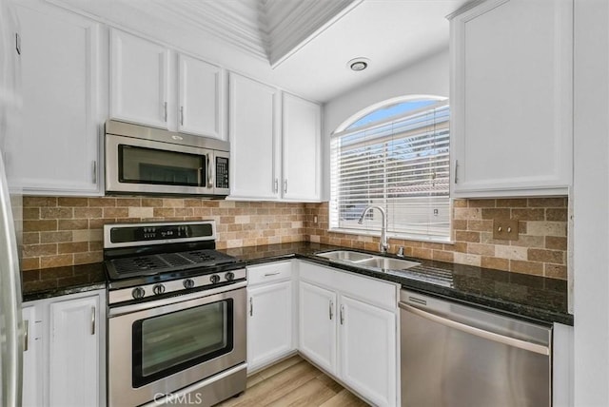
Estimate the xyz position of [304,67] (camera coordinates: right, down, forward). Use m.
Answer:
(0.00, -1.06, 2.14)

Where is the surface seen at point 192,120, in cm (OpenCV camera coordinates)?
(-82, -61, 201)

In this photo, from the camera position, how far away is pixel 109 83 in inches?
66.1

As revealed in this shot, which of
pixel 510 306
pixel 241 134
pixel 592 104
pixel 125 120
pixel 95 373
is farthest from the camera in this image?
pixel 241 134

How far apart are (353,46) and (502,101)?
972 mm

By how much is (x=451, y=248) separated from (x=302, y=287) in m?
1.17

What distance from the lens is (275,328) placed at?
7.23 ft

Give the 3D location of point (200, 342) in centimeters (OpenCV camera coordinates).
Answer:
(-67, 90, 176)

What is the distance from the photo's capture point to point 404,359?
153 centimetres

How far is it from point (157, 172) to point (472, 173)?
1928mm

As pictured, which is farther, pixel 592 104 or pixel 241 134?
pixel 241 134

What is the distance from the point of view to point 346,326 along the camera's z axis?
1.89m

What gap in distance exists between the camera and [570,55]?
1152 millimetres

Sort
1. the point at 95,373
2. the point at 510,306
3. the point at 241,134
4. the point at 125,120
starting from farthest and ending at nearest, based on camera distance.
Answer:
1. the point at 241,134
2. the point at 125,120
3. the point at 95,373
4. the point at 510,306

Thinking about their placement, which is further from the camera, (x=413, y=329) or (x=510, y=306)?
(x=413, y=329)

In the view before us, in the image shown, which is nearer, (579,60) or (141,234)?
(579,60)

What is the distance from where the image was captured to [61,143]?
1539 mm

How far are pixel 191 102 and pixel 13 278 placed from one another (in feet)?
5.64

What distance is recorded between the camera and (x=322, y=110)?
9.50 feet

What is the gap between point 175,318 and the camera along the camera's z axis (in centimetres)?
165

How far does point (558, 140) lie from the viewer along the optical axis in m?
1.20

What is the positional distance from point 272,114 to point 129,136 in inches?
46.6

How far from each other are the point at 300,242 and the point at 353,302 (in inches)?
53.1
